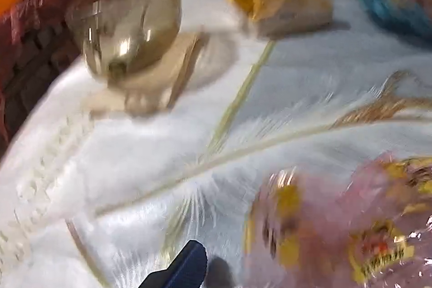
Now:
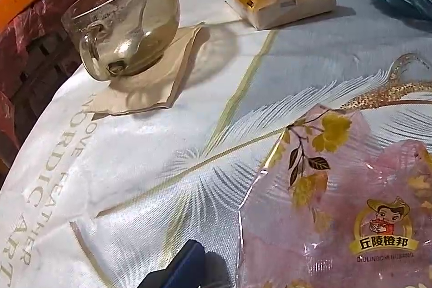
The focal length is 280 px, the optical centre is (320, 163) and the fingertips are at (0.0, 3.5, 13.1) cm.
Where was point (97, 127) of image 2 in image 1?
[95, 127]
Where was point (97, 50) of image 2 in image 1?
[100, 50]
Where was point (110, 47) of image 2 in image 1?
[111, 49]
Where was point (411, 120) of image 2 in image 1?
[403, 136]
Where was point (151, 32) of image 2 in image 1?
[152, 36]
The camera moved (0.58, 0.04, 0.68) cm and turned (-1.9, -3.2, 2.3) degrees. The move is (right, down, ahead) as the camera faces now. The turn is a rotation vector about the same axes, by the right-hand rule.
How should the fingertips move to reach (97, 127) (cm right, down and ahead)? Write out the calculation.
In image 1: (95, 127)
Lens distortion: large, but it mostly cancels out here
With the camera's turn undone = (95, 127) rotated by (1.9, 3.2, -2.3) degrees = (117, 128)
Disparity in x = 117 - 97 = 20 px
Pixels from centre = 117 - 320 = -203 px
Depth = (focal length × move right - pixels from centre × move ahead) / disparity = (280 × 0.58 - (-203) × 0.68) / 20 = (162.4 - (-138.04)) / 20 = 300.44 / 20 = 15.0 cm
Right of the camera ≈ -15.8 cm
Down from the camera ≈ -2.5 cm
Offset = (right, down, depth) - fingertips = (-15.8, -2.5, 15.0) - (0.0, 3.5, 13.1) = (-15.8, -6.0, 1.9) cm
Between the fingers? no
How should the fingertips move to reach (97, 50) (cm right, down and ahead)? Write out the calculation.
In image 1: (100, 50)
Lens distortion: too large to triangulate
Estimated depth ≈ 13.8 cm
Right of the camera ≈ -15.8 cm
Down from the camera ≈ -8.0 cm
Offset = (right, down, depth) - fingertips = (-15.8, -8.0, 13.8) - (0.0, 3.5, 13.1) = (-15.8, -11.5, 0.7) cm
Between the fingers? no
